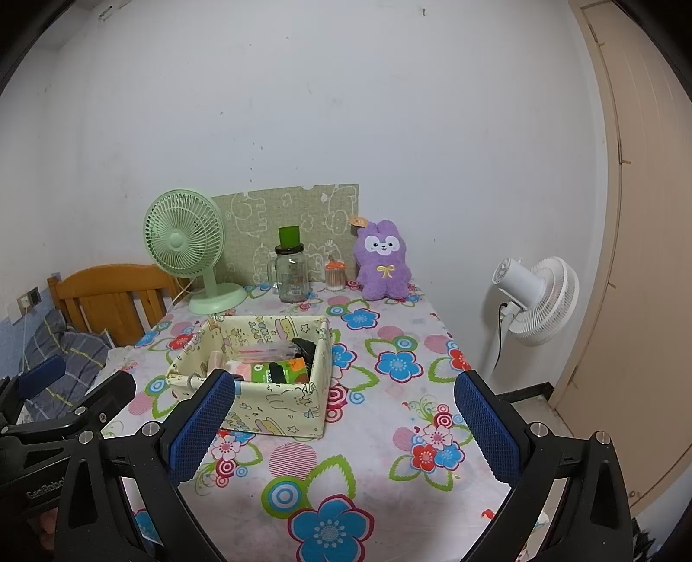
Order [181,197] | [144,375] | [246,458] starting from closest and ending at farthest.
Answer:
[246,458], [144,375], [181,197]

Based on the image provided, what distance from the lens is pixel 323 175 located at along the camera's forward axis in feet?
2.225

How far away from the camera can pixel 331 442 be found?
298mm

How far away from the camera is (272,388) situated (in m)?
0.262

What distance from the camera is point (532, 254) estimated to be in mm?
782

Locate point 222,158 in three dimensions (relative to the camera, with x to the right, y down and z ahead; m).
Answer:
(-0.351, -0.397, 0.637)

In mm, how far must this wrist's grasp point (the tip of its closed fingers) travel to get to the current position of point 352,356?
342

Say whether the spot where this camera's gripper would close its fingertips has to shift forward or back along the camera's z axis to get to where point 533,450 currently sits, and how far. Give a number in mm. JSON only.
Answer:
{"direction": "back", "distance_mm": 75}

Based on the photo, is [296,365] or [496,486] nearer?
[496,486]

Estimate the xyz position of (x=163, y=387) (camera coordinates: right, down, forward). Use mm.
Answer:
(-319, 163, 373)

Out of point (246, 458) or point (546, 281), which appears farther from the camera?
point (546, 281)

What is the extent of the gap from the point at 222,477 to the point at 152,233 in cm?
53.1

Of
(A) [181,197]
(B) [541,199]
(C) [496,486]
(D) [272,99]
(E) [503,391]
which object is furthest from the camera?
(E) [503,391]

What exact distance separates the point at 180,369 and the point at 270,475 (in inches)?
6.96

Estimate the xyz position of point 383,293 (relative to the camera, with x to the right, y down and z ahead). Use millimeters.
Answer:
(98, -7, 658)

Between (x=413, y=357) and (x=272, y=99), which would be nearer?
(x=413, y=357)

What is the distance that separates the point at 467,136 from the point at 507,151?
0.155m

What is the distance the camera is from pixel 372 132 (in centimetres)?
63.1

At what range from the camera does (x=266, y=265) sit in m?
0.778

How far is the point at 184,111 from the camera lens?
556 mm

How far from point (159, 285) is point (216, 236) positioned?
41.1cm

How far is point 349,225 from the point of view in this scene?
74.0cm

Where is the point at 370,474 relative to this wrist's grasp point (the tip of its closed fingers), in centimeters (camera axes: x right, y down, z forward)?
(2.9, 16.6, 12.3)

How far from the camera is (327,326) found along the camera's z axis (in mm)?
387

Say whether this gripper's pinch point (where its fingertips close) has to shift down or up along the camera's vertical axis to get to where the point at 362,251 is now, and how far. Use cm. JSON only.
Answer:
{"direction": "up", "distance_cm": 15.2}

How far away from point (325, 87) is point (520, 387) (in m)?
1.515

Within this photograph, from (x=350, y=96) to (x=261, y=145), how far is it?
28.6cm
